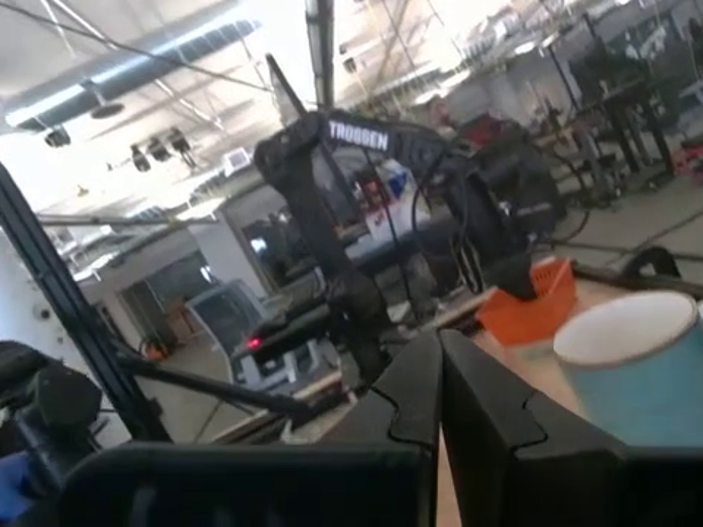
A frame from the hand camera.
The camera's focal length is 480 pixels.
From where the picture was taken, pixel [76, 201] is about 4.01 m away.
From where the picture was taken, pixel [462, 343] is about 0.10 m away.
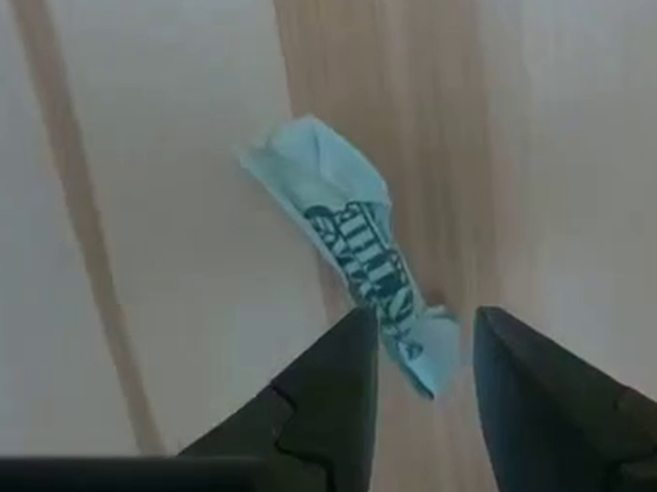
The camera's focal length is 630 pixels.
From where the picture was taken, pixel [250, 74] is about 0.11 m away.
From where the picture was taken, pixel [70, 115] is about 0.11 m away.
